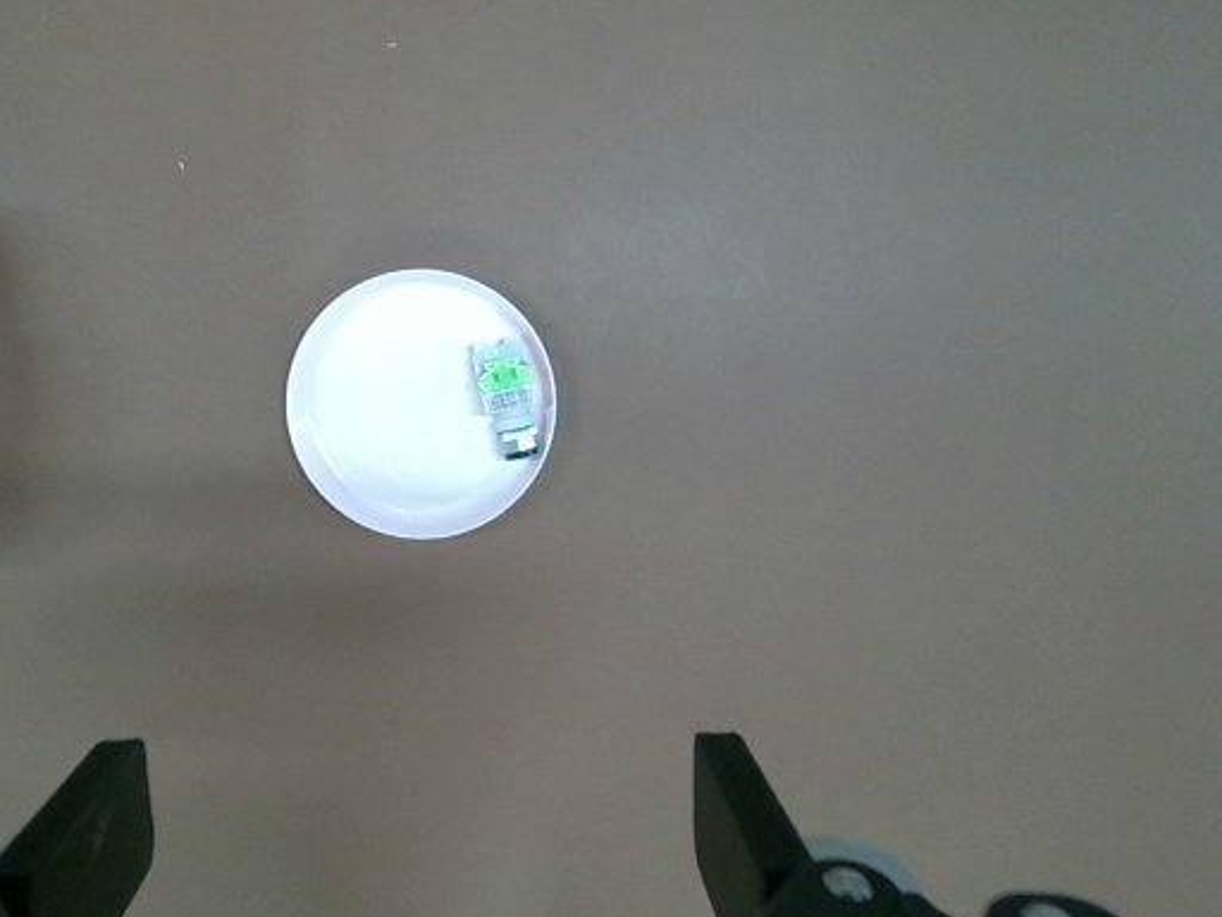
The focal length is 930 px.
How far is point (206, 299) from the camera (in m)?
0.645
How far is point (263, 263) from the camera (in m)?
0.643
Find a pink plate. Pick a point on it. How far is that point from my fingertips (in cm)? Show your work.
Where the fingertips would meet: pixel (422, 753), depth: about 16.4 cm
Pink plate: pixel (392, 438), depth: about 64.4 cm
Ahead = object depth - fingertip depth = 64.4 - 16.4 = 48.0 cm
Right of the fingertips: about -5.2 cm
Down from the fingertips: about -4.5 cm
Distance = sqrt(ahead^2 + right^2 + down^2) = sqrt(48.0^2 + (-5.2)^2 + (-4.5)^2) = 48.5 cm
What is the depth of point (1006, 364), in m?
0.644
